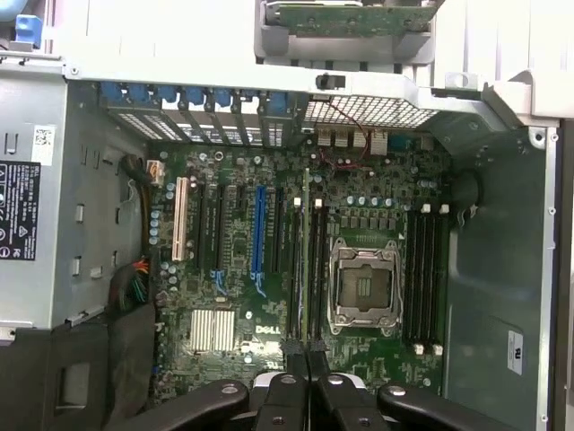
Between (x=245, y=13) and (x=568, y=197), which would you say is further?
(x=245, y=13)

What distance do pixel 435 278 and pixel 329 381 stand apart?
321mm

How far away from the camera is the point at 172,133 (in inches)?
13.48

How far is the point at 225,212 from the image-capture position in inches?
14.95

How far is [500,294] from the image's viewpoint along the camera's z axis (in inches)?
11.84

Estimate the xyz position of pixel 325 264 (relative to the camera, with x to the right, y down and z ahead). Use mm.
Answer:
(42, 48, 381)

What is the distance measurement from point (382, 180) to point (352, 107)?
0.113 meters

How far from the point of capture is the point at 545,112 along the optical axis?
9.39 inches

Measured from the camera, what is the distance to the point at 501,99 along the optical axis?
0.242 metres

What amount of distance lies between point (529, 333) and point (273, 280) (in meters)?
0.230

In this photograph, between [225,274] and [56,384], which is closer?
[56,384]

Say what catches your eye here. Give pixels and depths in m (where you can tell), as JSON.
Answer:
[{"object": "ram", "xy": [307, 260]}, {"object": "square silver processor socket", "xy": [366, 287], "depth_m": 0.381}, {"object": "green motherboard", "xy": [223, 269], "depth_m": 0.378}]

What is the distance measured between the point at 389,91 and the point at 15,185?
0.837 ft

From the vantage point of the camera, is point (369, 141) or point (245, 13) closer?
point (369, 141)

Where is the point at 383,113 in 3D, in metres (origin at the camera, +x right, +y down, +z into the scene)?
(0.086, -0.094, 0.313)

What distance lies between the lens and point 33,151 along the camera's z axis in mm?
231

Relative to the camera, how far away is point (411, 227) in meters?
0.385

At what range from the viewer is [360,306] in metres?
0.380
